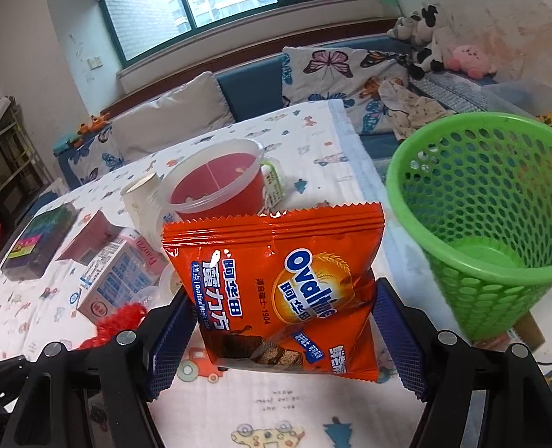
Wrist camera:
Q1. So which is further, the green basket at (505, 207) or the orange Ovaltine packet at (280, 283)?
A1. the green basket

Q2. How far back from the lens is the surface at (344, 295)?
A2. 9.4 cm

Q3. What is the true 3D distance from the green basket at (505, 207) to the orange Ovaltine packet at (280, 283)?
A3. 43.0 cm

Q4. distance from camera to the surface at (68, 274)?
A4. 36.7 cm

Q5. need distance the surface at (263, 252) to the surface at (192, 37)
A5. 208.7 cm

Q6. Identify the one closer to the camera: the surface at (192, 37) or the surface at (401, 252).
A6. the surface at (401, 252)

